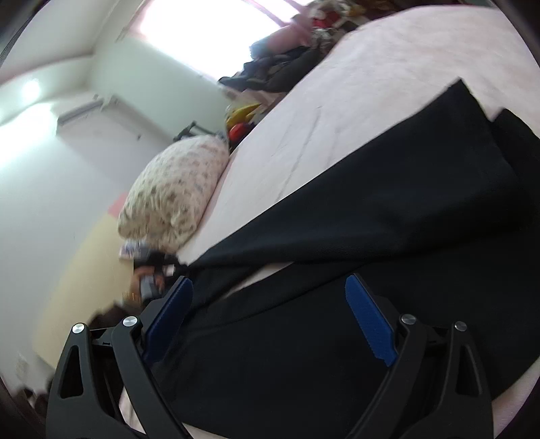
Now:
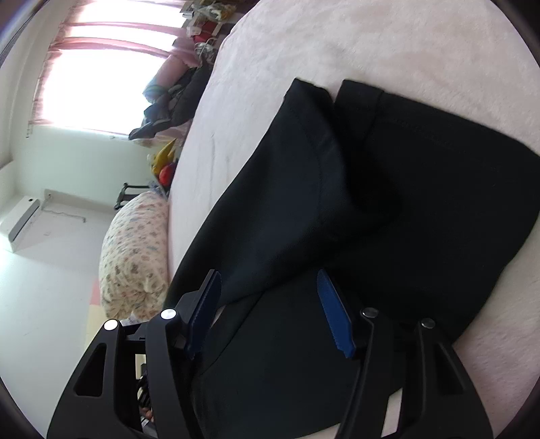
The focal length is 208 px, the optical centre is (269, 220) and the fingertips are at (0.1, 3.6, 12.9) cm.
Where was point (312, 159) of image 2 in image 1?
[467, 151]
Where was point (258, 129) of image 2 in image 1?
[390, 114]
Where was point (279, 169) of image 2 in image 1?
[425, 149]
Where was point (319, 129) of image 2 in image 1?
[481, 126]
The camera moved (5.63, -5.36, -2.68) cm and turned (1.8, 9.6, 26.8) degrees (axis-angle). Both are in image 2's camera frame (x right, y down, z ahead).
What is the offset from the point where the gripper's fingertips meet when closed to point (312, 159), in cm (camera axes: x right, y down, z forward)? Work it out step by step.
In image 1: (467, 151)
Lens distortion: too large to triangulate
Depth by eye ≈ 12.6 cm
Right of the camera = (x - centre x) * depth / focal length = (312 - 269) * 12.6 / 208 = 2.6 cm
Down from the camera = (y - centre y) * depth / focal length = (159 - 220) * 12.6 / 208 = -3.7 cm
From the fingertips = (right, down, depth) - fingertips = (2.6, -3.7, 12.6) - (0.1, 3.6, 12.9) = (2.5, -7.3, -0.3) cm
Would closing now pinch that exact spot? no
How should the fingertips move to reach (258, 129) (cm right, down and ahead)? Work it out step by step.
In image 1: (390, 114)
Lens distortion: too large to triangulate
Depth by eye ≈ 24.6 cm
Right of the camera ≈ -1.4 cm
Down from the camera ≈ -11.5 cm
From the fingertips = (right, down, depth) - fingertips = (-1.4, -11.5, 24.6) - (0.1, 3.6, 12.9) = (-1.5, -15.1, 11.7) cm
Would closing now pinch that exact spot? no
